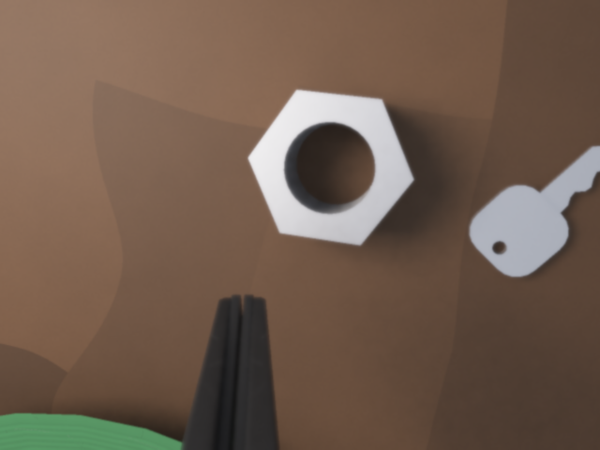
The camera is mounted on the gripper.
Pick the farther one: the key at pixel (532,217) or point (53,334).
Answer:
point (53,334)
Pick the farther one: point (451,340) or point (40,389).
Answer:
point (40,389)
Pick the farther one: point (291,207) or point (37,60).
Answer:
point (37,60)
Pick the farther one: the nut at pixel (287,183) or point (15,112).
Answer:
point (15,112)
Along the viewing direction, how far away is point (202,124)?
Answer:
17.2 cm
Let me check the distance from the nut at pixel (287,183) to the key at pixel (532,217).
Answer:
7.0 cm
